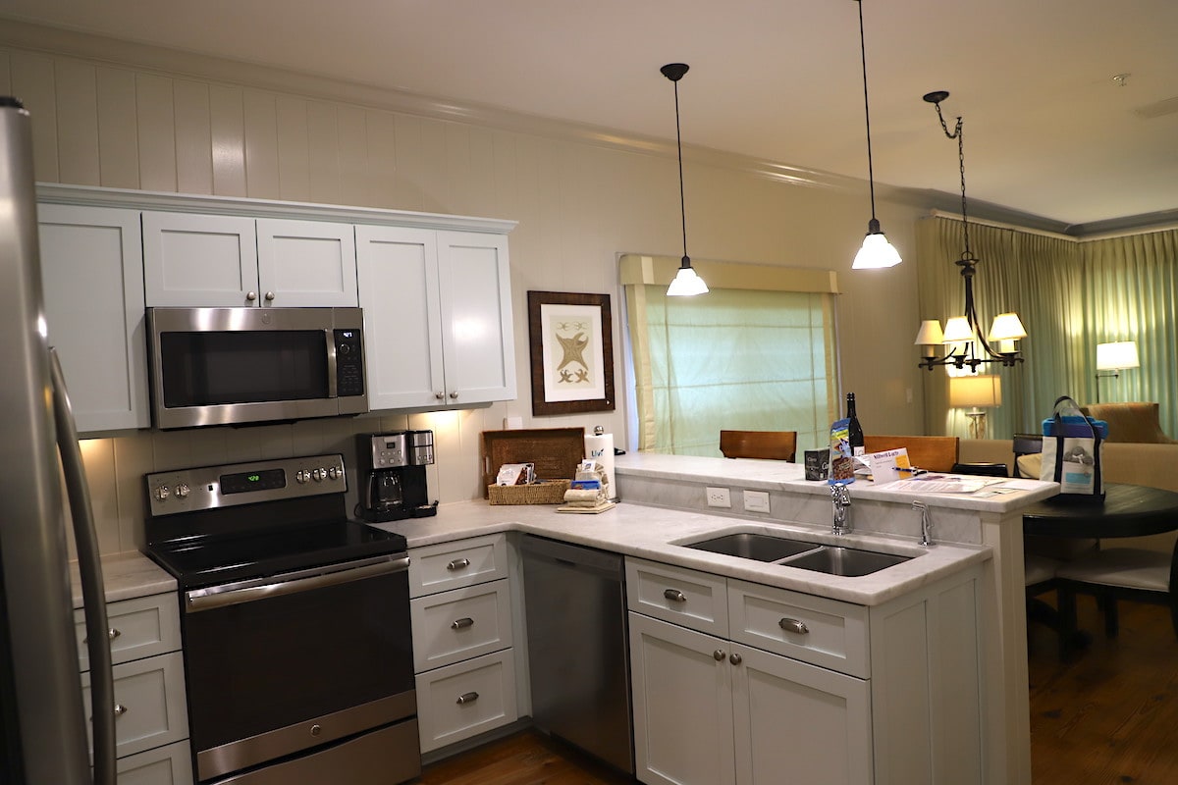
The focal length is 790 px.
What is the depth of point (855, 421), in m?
2.771
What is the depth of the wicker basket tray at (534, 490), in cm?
346.3
